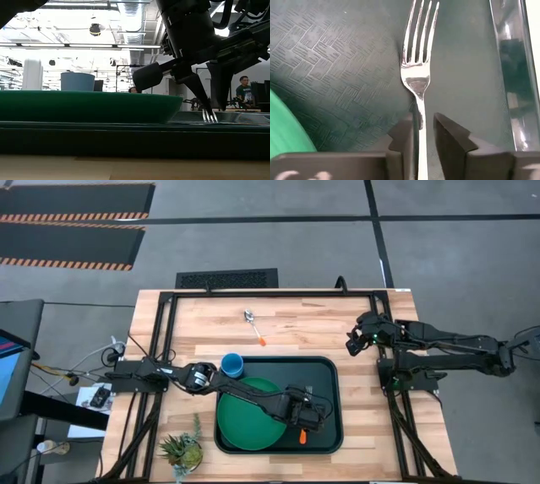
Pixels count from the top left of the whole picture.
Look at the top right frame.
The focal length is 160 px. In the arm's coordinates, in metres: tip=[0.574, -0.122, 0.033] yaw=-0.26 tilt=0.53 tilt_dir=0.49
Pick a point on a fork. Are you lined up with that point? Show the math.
Fork: at (418, 65)
Where the gripper would land: (406, 114)
Offset right in the image ~ 0.008 m
Offset up in the image ~ 0.040 m
Image right, in the arm's axes = (cos(yaw), sin(yaw)) = (cos(-0.26), sin(-0.26)) = (0.966, -0.257)
Image up, in the arm's axes = (-sin(yaw), cos(yaw)) = (0.257, 0.966)
Move = offset right * image right + offset up * image up = 0.008 * (0.966, -0.257) + 0.040 * (0.257, 0.966) = (0.018, 0.037) m
Target = tip + move = (0.574, -0.122) + (0.018, 0.037) = (0.592, -0.085) m
Length of the move = sqrt(0.018**2 + 0.037**2) = 0.041 m
Lined up (within 0.02 m)? 0.041 >= 0.02, so no
